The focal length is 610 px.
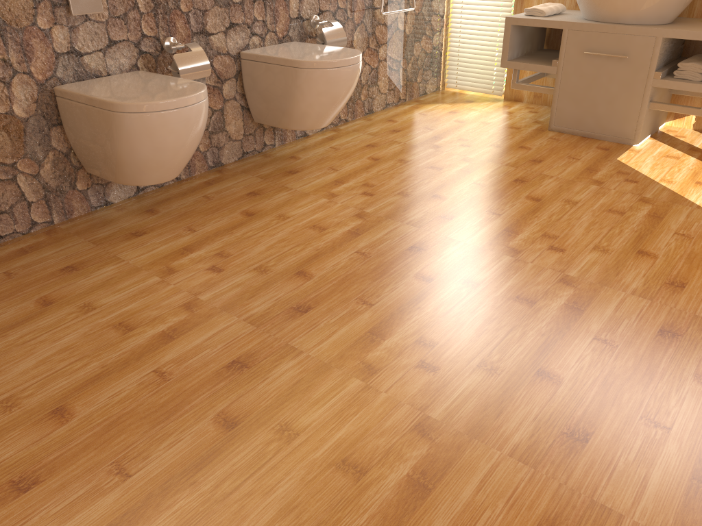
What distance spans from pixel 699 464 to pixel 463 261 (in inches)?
37.9

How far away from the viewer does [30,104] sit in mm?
2119

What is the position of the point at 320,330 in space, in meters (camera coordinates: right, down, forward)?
(-0.09, 0.19, 1.71)

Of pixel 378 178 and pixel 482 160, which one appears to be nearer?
pixel 378 178

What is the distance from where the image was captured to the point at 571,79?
3200mm

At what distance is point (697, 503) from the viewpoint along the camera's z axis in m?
1.18

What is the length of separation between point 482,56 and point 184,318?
9.92 feet

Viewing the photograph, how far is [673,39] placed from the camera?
3.04 metres

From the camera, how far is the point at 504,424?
1380 mm

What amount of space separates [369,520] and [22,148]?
1789 millimetres

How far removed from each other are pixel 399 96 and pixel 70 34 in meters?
2.15

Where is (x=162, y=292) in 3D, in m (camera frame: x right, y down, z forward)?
(-0.59, 0.09, 1.90)

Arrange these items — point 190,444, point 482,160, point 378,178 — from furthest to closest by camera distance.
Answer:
point 482,160, point 378,178, point 190,444

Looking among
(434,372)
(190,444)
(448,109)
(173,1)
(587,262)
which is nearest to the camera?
(190,444)

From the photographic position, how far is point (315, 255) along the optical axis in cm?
211

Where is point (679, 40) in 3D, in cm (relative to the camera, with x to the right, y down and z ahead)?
(170, -115, 314)

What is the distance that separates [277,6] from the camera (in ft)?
9.38

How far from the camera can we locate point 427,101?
3994mm

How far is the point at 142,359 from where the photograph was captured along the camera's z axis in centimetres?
160

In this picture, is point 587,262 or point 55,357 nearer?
point 55,357

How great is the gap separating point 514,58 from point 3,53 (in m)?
2.57

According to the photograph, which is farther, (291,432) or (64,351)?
(64,351)

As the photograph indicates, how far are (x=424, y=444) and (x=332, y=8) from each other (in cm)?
251
